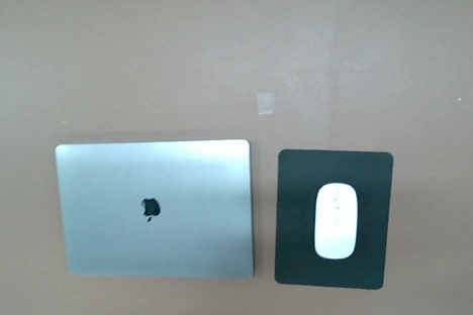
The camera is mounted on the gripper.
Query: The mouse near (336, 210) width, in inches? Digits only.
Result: 2.4
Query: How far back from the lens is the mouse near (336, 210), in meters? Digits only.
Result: 0.573
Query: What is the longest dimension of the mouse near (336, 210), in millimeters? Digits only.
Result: 114
